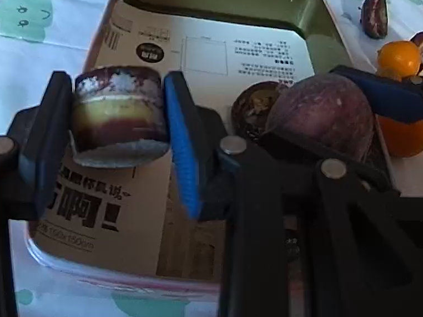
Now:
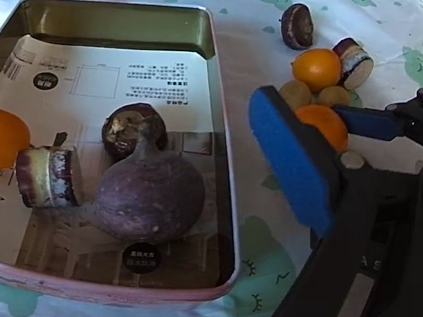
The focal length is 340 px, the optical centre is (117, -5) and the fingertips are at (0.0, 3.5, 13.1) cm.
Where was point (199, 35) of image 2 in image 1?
[302, 15]
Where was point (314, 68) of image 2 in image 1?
[399, 57]
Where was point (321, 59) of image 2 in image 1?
[406, 48]
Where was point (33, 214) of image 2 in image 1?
[168, 210]
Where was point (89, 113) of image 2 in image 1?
[205, 91]
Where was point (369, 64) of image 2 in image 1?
out of view
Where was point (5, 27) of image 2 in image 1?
out of view
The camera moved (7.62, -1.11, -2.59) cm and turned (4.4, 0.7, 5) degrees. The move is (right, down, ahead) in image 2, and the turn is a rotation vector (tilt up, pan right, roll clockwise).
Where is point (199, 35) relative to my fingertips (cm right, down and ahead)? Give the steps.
Same point in image 1: (302, 15)
Lens distortion: too large to triangulate
Estimated depth ≈ 26.4 cm
Right of the camera ≈ 6.5 cm
Down from the camera ≈ 3.2 cm
Offset = (right, down, depth) − fingertips = (6.5, 3.2, 26.4) − (0.0, 3.5, 13.1) = (6.5, -0.3, 13.3) cm
Between the fingers? no
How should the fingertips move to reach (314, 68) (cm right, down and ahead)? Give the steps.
Same point in image 1: (399, 57)
Lens distortion: too large to triangulate
Estimated depth ≈ 21.9 cm
Right of the camera ≈ 14.7 cm
Down from the camera ≈ 5.4 cm
Offset = (right, down, depth) − fingertips = (14.7, 5.4, 21.9) − (0.0, 3.5, 13.1) = (14.7, 1.9, 8.8) cm
Between the fingers? no
